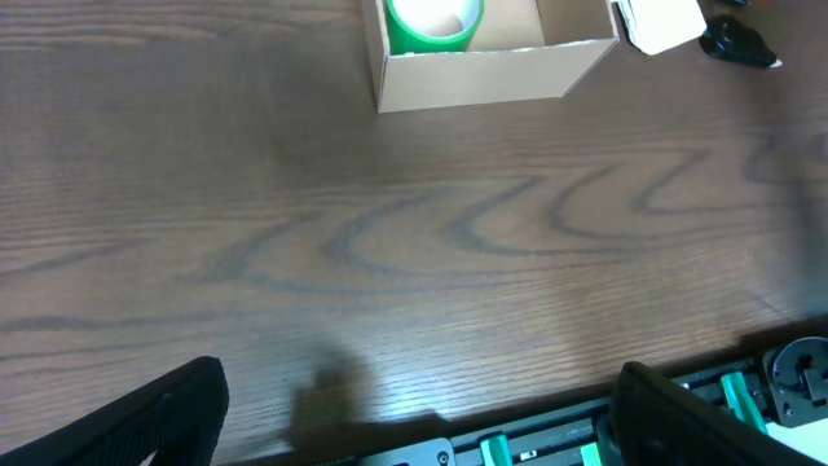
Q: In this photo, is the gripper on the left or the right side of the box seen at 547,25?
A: left
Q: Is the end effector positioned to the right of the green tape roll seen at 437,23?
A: no
